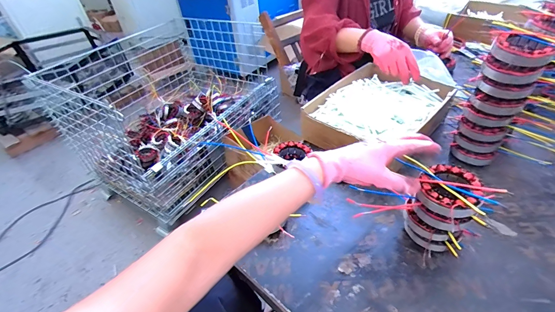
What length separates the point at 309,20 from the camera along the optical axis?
872 millimetres

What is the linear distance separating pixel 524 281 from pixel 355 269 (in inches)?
9.75

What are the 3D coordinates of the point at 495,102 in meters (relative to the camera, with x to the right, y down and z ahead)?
(0.401, -0.099, 0.536)

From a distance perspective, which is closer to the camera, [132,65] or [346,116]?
[346,116]

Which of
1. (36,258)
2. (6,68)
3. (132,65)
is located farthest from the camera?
(6,68)

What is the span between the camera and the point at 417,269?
0.461 m

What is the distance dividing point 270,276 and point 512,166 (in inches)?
21.22

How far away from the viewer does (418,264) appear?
0.467 meters

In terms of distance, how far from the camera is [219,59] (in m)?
1.571

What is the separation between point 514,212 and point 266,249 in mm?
451

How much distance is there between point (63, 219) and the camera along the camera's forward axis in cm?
139.8

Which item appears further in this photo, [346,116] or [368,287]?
[346,116]

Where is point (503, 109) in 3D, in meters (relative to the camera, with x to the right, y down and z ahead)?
(0.417, -0.085, 0.537)

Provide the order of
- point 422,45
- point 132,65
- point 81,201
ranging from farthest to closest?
point 132,65 → point 81,201 → point 422,45

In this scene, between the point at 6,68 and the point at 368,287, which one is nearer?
the point at 368,287

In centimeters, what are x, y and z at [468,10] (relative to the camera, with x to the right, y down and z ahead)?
(75.0, -57.5, 114.8)

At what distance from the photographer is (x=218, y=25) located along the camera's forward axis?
1412 millimetres

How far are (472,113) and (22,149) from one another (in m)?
2.462

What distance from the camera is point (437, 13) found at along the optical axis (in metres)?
1.339

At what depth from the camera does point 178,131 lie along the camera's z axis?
1.382 m

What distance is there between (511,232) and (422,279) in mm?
192

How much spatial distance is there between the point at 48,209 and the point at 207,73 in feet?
3.636

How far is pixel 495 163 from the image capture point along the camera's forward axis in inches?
24.11
